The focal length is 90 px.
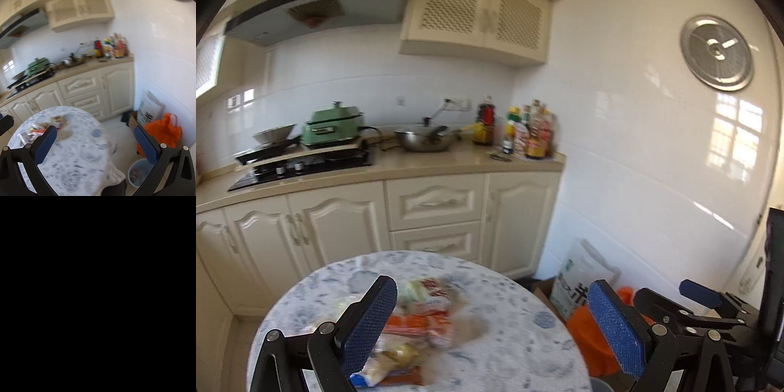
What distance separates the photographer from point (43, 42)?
39.50 inches

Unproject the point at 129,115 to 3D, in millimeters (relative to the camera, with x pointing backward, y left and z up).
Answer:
(-1044, -372, -211)

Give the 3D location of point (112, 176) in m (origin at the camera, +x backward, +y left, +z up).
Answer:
(-0.218, -0.050, -0.254)

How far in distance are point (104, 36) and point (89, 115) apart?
1275 millimetres

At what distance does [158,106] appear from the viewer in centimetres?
62.7

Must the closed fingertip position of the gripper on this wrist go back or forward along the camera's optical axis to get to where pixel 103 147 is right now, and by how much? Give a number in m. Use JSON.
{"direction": "forward", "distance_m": 0.146}

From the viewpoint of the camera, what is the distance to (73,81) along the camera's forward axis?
858 millimetres

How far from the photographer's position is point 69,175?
19.9 centimetres

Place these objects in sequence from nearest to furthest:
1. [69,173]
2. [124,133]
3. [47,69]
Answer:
[69,173]
[47,69]
[124,133]

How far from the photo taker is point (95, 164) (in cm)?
22.8

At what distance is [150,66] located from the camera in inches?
27.13

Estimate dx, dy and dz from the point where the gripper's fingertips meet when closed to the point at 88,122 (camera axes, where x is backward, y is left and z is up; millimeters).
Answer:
(-250, 34, -67)

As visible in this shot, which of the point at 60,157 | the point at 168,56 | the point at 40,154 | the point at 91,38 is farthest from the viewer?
the point at 91,38

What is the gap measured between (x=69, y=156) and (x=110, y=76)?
817 mm

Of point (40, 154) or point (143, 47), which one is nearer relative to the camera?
point (40, 154)

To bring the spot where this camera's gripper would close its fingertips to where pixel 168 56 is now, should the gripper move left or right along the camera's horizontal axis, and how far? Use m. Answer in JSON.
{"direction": "right", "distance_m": 0.491}

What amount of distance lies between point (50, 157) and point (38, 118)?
0.951 ft

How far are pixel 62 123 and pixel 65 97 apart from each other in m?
0.560

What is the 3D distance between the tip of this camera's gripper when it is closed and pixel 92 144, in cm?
20.3

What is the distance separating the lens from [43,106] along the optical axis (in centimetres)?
89.5

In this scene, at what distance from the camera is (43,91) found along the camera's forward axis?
0.819 m

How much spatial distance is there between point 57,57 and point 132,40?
40.36 inches

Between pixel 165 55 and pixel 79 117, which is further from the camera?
pixel 165 55

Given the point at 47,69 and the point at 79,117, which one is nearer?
the point at 79,117

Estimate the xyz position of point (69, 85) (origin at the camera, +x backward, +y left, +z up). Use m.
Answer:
(-0.870, 0.270, 0.117)

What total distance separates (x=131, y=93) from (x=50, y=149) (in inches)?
42.07

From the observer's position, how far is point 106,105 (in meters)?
1.107
